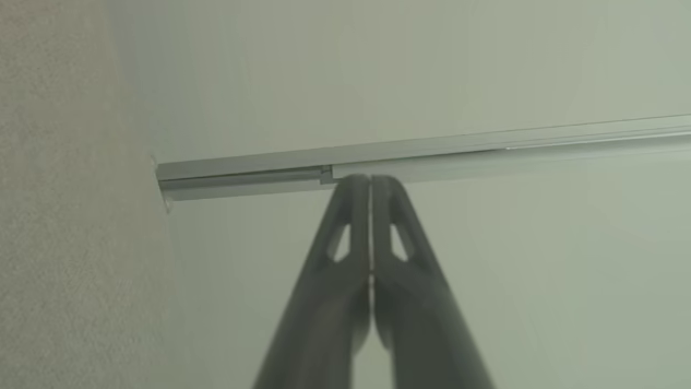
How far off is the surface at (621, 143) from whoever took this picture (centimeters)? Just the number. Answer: 68.5
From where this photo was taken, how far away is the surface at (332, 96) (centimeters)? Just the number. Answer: 68.9
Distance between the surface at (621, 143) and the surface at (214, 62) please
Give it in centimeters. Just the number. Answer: 53.4
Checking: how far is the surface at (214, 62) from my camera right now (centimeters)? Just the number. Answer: 66.7
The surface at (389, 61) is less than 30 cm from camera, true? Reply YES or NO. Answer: NO.
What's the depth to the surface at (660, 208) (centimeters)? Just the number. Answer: 75.2
